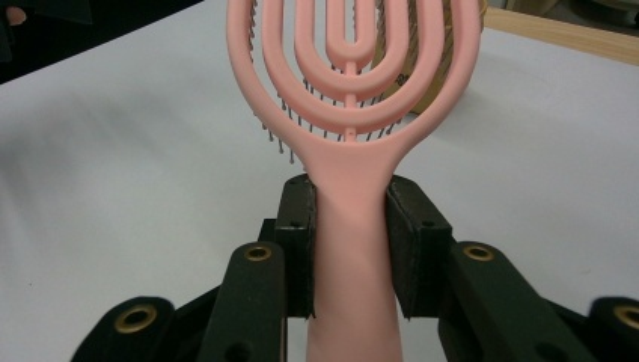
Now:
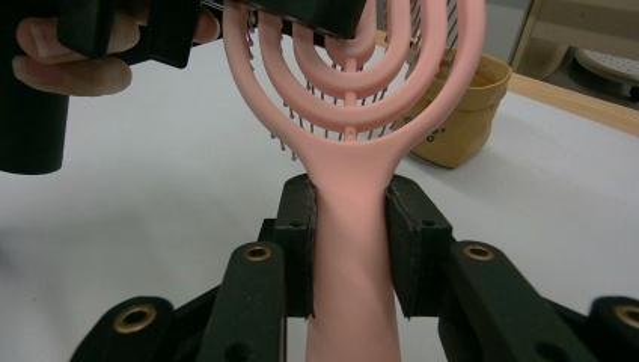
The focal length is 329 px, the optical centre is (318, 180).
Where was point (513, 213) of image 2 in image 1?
[496, 155]
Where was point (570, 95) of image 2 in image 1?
[560, 27]
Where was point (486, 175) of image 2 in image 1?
[468, 120]
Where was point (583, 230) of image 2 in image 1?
[567, 164]
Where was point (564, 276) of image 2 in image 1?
[546, 213]
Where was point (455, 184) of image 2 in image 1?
[437, 132]
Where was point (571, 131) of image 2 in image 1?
[559, 65]
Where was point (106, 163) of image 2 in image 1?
[86, 148]
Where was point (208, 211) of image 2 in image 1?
[190, 185]
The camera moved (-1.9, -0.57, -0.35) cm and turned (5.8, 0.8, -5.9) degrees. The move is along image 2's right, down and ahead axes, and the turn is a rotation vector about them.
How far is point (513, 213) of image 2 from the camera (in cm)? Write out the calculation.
Match in image 1: (496, 155)
Lens distortion: small
With the camera's turn undone = (496, 155) rotated by (-5.8, -0.8, 5.9) degrees = (490, 206)
Shift in x = 490 - 513 = -23 px
Pixels from centre = 490 - 318 = 172 px
Depth = (focal length * move right - pixels from centre * move ahead) / shift = (329 * (-1.9) - 172 * (-0.35)) / (-23) = (-625.1 - (-60.2)) / (-23) = -564.9 / (-23) = 24.6 cm
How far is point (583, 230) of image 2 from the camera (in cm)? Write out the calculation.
Match in image 1: (567, 164)
Lens distortion: small
With the camera's turn undone = (567, 164) rotated by (-5.8, -0.8, 5.9) degrees = (559, 223)
Shift in x = 559 - 583 = -24 px
Pixels from centre = 559 - 318 = 241 px
Depth = (focal length * move right - pixels from centre * move ahead) / shift = (329 * (-1.9) - 241 * (-0.35)) / (-24) = (-625.1 - (-84.35)) / (-24) = -540.75 / (-24) = 22.5 cm
